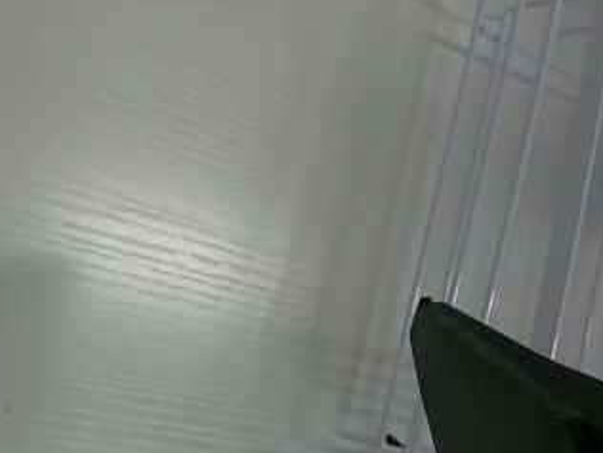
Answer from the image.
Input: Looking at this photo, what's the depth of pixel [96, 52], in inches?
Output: 11.2 inches
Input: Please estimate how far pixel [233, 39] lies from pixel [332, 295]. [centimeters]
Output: 11.9 centimeters
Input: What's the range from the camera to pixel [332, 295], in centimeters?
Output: 33.6 centimeters
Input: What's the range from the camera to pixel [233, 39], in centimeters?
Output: 31.3 centimeters
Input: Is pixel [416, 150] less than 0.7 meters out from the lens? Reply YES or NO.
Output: YES
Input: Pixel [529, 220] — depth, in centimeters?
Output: 39.2 centimeters
